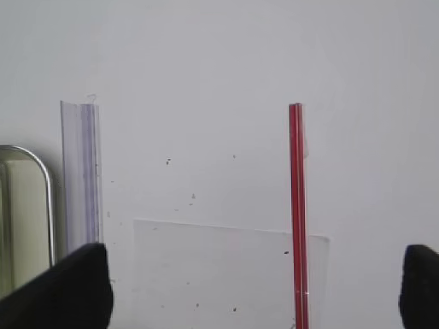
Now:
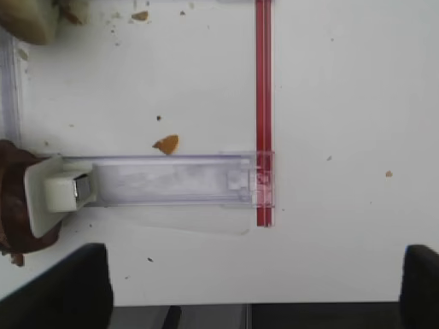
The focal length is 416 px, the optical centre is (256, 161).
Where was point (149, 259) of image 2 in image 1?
out of view
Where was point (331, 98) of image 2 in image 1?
out of view
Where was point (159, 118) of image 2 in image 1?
out of view
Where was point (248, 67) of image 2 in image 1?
out of view
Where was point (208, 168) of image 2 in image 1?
out of view
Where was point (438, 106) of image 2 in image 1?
out of view
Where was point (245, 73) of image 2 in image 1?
out of view
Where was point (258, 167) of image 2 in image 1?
out of view
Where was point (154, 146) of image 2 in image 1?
out of view
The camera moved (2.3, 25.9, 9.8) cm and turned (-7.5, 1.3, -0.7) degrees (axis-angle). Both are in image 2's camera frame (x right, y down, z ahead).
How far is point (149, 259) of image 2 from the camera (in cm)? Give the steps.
Same point in image 1: out of view, so can't triangulate
Depth by eye ~ 29.0 cm
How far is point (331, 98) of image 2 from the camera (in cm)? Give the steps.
Same point in image 1: out of view, so can't triangulate
Depth by eye ~ 27.7 cm
